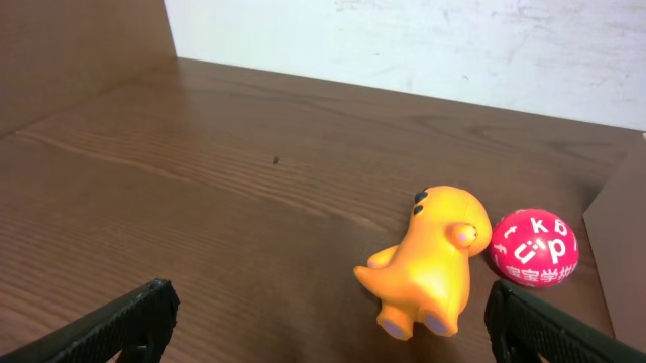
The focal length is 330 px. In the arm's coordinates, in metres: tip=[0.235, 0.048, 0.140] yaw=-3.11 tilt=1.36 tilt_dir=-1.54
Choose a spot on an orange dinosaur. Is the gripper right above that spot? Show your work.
Orange dinosaur: pixel (416, 273)
Going straight down, the gripper lands: below the image
Gap right in the image ≈ 0.062 m
Gap up in the image ≈ 0.076 m
Image right, in the arm's axes = (cos(yaw), sin(yaw)) = (cos(-3.11), sin(-3.11)) = (-1.000, -0.032)
Image up, in the arm's axes = (-sin(yaw), cos(yaw)) = (0.032, -1.000)
Move = gap right * image right + gap up * image up = 0.062 * (-1.000, -0.032) + 0.076 * (0.032, -1.000) = (-0.060, -0.078) m
New position = tip + move = (0.235, 0.048) + (-0.060, -0.078) = (0.175, -0.030) m
Length of the move = sqrt((-0.060)^2 + (-0.078)^2) = 0.098 m
Lined up (within 0.02 m)? 0.098 >= 0.02, so no
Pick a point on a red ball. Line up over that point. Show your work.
Red ball: pixel (535, 248)
Going straight down, the gripper lands: below the image
Gap right in the image ≈ 0.163 m
Gap up in the image ≈ 0.110 m
Image right, in the arm's axes = (cos(yaw), sin(yaw)) = (cos(-3.11), sin(-3.11)) = (-1.000, -0.032)
Image up, in the arm's axes = (-sin(yaw), cos(yaw)) = (0.032, -1.000)
Move = gap right * image right + gap up * image up = 0.163 * (-1.000, -0.032) + 0.110 * (0.032, -1.000) = (-0.159, -0.115) m
New position = tip + move = (0.235, 0.048) + (-0.159, -0.115) = (0.076, -0.067) m
Length of the move = sqrt((-0.159)^2 + (-0.115)^2) = 0.196 m
Already lined up (within 0.02 m)? 0.196 >= 0.02, so no
